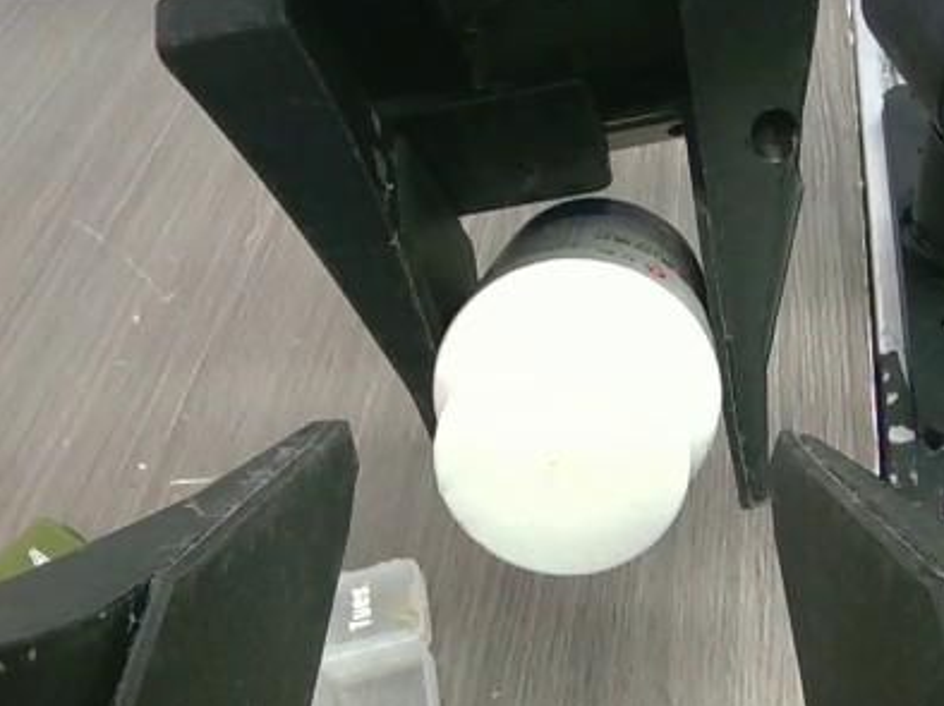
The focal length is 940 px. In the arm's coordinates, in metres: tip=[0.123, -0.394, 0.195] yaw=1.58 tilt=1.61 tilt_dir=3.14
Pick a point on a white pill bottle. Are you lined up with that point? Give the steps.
White pill bottle: pixel (576, 372)
Where the gripper would land if lowered straight down: (559, 445)
Error right in the picture ≈ 0.006 m
Error up in the picture ≈ 0.001 m
Picture right, in the arm's axes = (cos(yaw), sin(yaw)) = (cos(1.58), sin(1.58)) = (-0.009, 1.000)
Picture up, in the arm's axes = (-sin(yaw), cos(yaw)) = (-1.000, -0.009)
Move = error right · picture right + error up · picture up = 0.006 · (-0.009, 1.000) + 0.001 · (-1.000, -0.009) = (-0.001, 0.006) m
Target = tip + move = (0.123, -0.394) + (-0.001, 0.006) = (0.122, -0.388) m
Length of the move = √((-0.001)² + 0.006²) = 0.006 m
Lined up (within 0.02 m)? 0.006 < 0.02, so yes
